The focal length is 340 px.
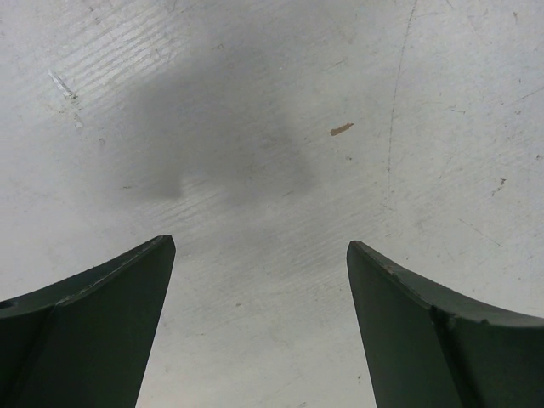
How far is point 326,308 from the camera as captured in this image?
228mm

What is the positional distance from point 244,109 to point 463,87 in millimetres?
113

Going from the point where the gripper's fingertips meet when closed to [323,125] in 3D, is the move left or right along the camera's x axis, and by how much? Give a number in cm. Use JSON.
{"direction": "right", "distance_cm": 3.1}

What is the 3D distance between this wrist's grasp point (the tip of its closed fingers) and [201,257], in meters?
0.06

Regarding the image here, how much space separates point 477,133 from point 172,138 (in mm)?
163

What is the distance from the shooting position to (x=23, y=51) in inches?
5.15

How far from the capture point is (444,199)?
201 millimetres

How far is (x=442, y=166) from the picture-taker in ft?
0.62

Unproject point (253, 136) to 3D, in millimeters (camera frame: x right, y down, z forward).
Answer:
(-8, -35, 163)

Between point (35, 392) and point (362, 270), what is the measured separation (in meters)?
0.10

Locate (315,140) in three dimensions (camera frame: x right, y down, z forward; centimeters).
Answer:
(2.3, -3.4, 17.0)

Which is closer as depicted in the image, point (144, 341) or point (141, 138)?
point (144, 341)

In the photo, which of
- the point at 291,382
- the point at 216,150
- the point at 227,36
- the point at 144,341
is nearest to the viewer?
the point at 144,341

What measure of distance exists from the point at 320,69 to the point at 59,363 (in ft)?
0.47

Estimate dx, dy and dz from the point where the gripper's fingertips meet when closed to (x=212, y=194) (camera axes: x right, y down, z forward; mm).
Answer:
(-25, -24, 24)

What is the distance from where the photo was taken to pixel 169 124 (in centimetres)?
15.4

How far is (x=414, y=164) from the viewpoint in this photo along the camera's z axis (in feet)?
0.61

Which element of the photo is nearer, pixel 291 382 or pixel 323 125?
pixel 323 125

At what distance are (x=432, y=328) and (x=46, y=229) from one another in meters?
0.18

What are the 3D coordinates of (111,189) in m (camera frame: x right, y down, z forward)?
(-0.078, -0.009, 0.163)

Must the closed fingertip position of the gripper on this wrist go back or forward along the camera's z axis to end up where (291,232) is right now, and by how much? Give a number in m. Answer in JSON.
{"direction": "forward", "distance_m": 0.044}

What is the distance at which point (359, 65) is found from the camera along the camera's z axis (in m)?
0.16

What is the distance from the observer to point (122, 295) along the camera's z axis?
100mm

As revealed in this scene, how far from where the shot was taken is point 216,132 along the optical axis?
159mm

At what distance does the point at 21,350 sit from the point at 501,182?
23.7cm

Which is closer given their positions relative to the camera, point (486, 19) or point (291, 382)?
point (486, 19)

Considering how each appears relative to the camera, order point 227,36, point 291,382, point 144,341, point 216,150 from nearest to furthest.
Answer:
point 144,341, point 227,36, point 216,150, point 291,382
